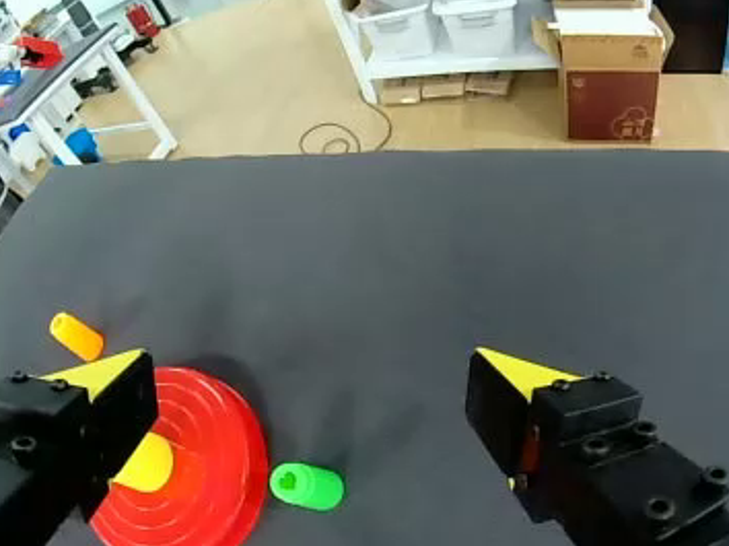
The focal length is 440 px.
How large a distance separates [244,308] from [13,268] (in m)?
0.501

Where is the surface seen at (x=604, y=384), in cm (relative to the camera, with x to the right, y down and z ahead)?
(5.5, 2.7, 8.7)

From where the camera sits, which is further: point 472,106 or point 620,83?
point 472,106

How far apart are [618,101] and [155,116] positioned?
2.109 meters

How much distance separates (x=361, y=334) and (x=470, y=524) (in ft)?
0.531

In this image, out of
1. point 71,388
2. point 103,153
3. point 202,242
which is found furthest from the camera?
point 103,153

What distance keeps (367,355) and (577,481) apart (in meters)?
0.252

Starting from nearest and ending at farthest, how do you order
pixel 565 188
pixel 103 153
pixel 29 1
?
pixel 565 188 < pixel 103 153 < pixel 29 1

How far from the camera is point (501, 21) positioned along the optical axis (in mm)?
1376

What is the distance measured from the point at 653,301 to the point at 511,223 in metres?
0.133

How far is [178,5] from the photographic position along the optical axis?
3.371m

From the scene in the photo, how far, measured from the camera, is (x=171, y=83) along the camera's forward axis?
2.558m

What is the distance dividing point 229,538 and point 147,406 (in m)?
0.202

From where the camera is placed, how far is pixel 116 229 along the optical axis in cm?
50.4

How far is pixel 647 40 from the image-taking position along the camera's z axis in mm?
992

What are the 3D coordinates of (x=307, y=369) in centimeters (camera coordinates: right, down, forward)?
(-4.2, 7.4, 32.4)

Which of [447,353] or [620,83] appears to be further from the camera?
[620,83]

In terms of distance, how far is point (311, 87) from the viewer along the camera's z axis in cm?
193.4

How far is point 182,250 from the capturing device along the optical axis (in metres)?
0.443

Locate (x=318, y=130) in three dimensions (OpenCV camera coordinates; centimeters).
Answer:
(-18.8, -58.3, 172.1)

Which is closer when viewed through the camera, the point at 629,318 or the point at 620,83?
the point at 629,318

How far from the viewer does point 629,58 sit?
1065 millimetres

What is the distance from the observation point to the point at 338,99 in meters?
1.811
